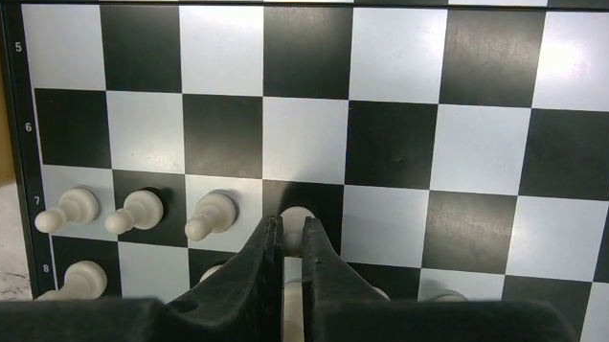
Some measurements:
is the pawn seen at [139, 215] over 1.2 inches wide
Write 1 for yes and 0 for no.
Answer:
0
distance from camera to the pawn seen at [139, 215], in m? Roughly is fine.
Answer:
0.16
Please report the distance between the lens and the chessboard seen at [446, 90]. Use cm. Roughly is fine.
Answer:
14
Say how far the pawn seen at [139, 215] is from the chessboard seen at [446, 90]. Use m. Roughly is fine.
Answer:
0.12
